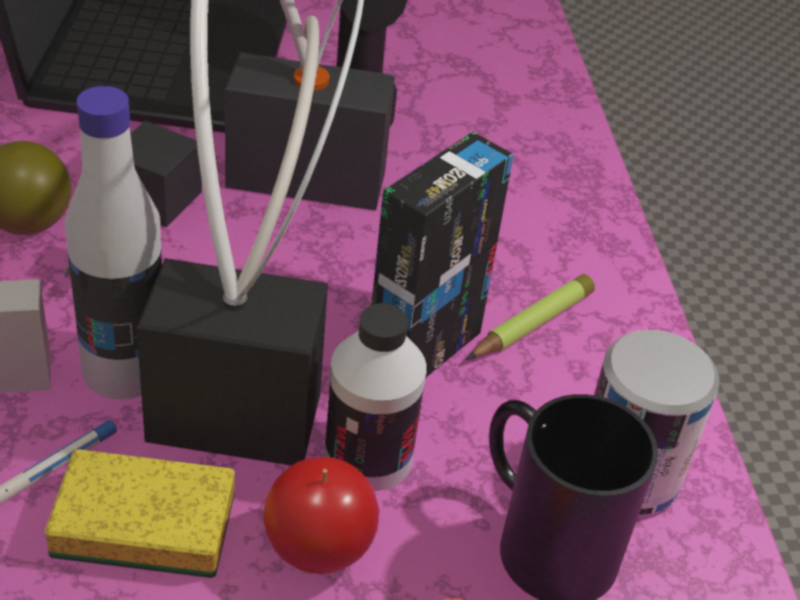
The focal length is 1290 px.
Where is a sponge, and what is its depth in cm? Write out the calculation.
Pixel: (141, 513)
Edges: (55, 502), (227, 524)
Size in pixels = √((227 − 55)² + (524 − 502)²) = 173 px
True size ≈ 10.7 cm
Distance from the camera = focal length × true size ÷ size in pixels = 1290 × 10.7 ÷ 173 = 79.8 cm
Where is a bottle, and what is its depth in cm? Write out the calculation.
Pixel: (110, 246)
Edges: (67, 245), (160, 240)
Size in pixels = √((160 − 67)² + (245 − 240)²) = 93 px
True size ≈ 5.8 cm
Distance from the camera = focal length × true size ÷ size in pixels = 1290 × 5.8 ÷ 93 = 80.5 cm
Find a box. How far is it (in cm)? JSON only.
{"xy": [443, 244], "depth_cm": 85.4}
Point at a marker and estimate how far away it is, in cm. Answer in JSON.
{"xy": [535, 316], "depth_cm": 98.1}
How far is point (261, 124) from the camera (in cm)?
103.5
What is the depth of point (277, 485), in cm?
79.3
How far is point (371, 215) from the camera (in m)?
1.08
